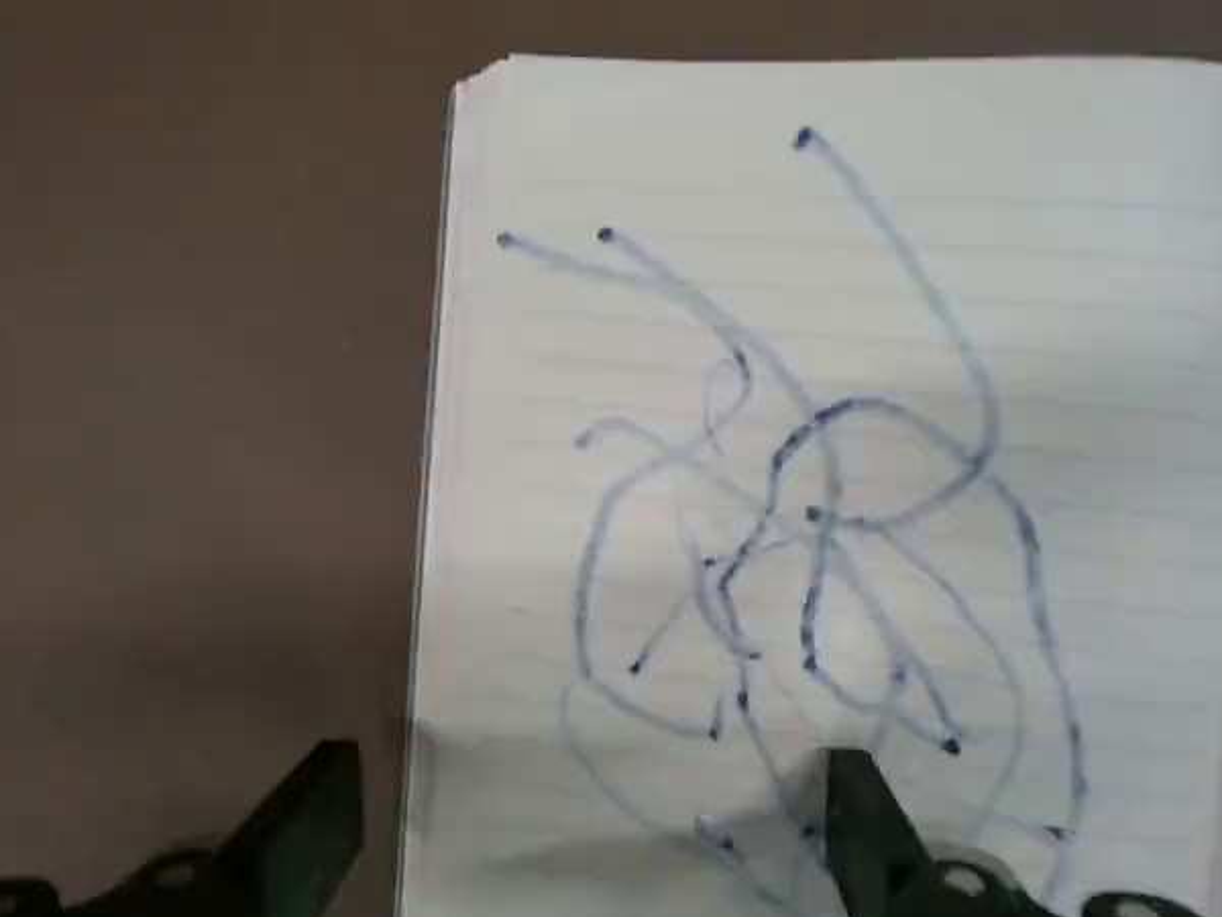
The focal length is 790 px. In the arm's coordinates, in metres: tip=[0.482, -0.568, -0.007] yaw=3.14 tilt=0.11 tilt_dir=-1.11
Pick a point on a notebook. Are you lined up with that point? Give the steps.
Notebook: at (860, 396)
Where the gripper would land: (597, 756)
Error right in the image ≈ 0.047 m
Error up in the image ≈ 0.069 m
Image right, in the arm's axes = (cos(yaw), sin(yaw)) = (cos(3.14), sin(3.14)) = (-1.000, 0.002)
Image up, in the arm's axes = (-sin(yaw), cos(yaw)) = (-0.002, -1.000)
Move = error right · image right + error up · image up = 0.047 · (-1.000, 0.002) + 0.069 · (-0.002, -1.000) = (-0.047, -0.069) m
Target = tip + move = (0.482, -0.568) + (-0.047, -0.069) = (0.435, -0.637) m
Distance to move = √((-0.047)² + (-0.069)²) = 0.083 m
Lined up (within 0.02 m)? 0.083 ≥ 0.02, so no
